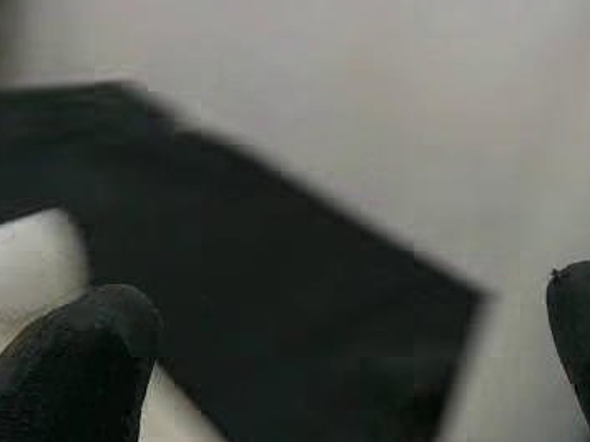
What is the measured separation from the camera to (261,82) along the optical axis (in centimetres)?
77.2

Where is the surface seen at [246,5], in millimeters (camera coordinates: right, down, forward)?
(-54, -244, 767)

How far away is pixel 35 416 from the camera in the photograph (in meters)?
0.068

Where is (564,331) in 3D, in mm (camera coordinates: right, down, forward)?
(36, 15, 88)

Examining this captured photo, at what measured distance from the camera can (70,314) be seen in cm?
8.6

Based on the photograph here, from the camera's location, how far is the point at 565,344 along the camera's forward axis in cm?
8.6

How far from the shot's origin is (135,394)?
8.9 cm

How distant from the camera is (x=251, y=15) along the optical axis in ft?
2.513

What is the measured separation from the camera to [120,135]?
802 mm

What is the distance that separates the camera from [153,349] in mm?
97

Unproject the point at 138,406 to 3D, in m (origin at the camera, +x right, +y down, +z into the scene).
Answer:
(-0.021, 0.025, 0.090)

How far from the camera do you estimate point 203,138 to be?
0.820 metres
